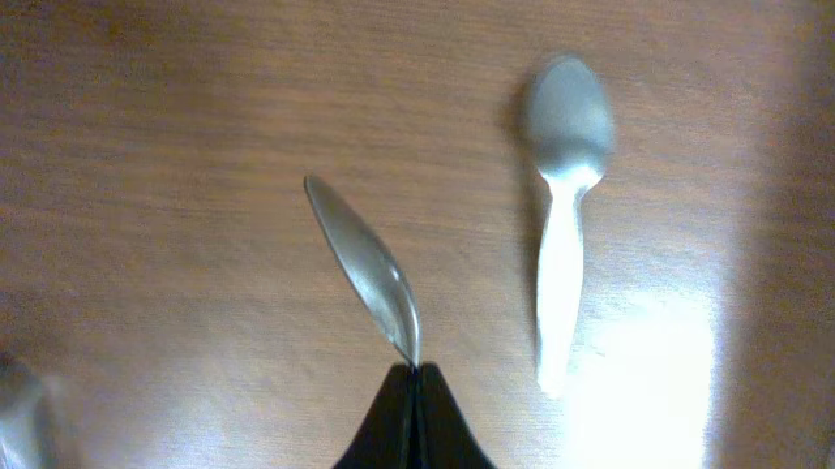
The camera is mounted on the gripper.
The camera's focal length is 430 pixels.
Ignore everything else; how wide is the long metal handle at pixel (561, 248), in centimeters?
About 1.7 centimeters.
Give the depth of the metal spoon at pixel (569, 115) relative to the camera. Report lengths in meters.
About 0.140 meters.
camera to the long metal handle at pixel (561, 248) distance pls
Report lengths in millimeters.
About 164 millimeters.
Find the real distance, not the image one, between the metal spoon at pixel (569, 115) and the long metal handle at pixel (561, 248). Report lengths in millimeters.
About 51 millimeters.
